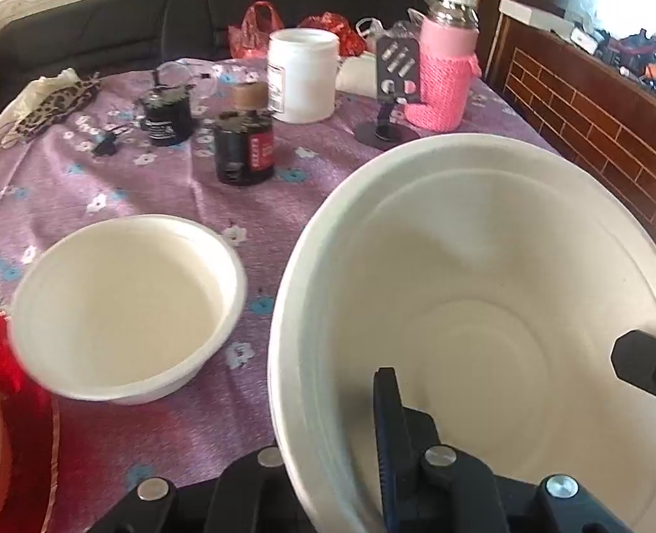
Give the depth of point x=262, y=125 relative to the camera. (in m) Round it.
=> about 0.34 m
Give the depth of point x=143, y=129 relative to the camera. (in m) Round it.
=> about 0.42 m
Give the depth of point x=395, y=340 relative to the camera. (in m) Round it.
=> about 0.13 m
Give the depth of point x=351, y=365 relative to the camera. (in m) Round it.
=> about 0.11 m
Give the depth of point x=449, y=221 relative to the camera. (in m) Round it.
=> about 0.13 m
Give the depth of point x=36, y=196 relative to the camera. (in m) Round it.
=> about 0.35 m
